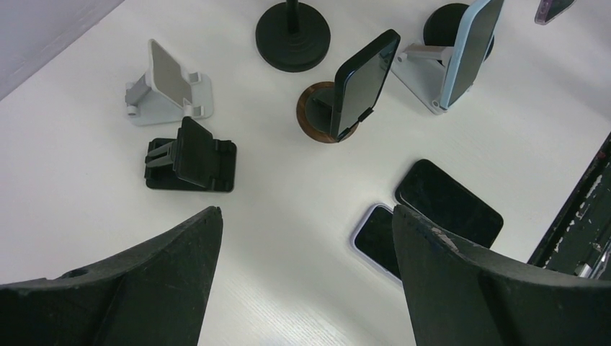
- Tell me the move, in the camera's own directions (left/right, up/down, forward/back), that brings the pale grey folding stand at (169, 83) to where the pale-rimmed flat phone at (379, 238) is.
- right: 26.1 cm, down: 19.5 cm, forward: 4.4 cm
- I need the pale grey folding stand at (169, 83) at the white stand at (430, 52). Do I move it left or right in the picture?
- right
- What 3D move in camera directions (left/right, up/down, forward/back) takes the black folding stand at (191, 155) to the position of the pale-rimmed flat phone at (379, 238)?
- right: 22.3 cm, down: 10.6 cm, forward: 7.6 cm
- Taking the white stand at (430, 52) as the fixed target, in which direction, right or left, must the round wooden-based stand at (315, 114) travel within the frame?
- right
- Moving the round wooden-based stand at (315, 114) toward the white stand at (430, 52): up or down, as seen in the picture?
- up
